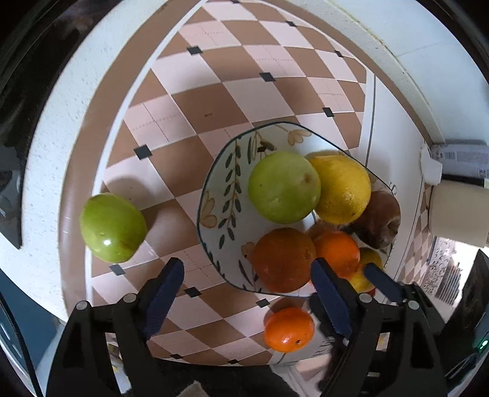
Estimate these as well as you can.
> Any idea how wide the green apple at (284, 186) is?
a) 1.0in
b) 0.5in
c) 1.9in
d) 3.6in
c) 1.9in
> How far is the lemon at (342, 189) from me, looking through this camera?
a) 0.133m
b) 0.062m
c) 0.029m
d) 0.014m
a) 0.133m
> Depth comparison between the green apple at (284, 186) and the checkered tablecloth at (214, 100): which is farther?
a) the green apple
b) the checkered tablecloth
b) the checkered tablecloth
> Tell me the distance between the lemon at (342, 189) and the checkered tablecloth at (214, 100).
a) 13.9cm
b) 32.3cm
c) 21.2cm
a) 13.9cm
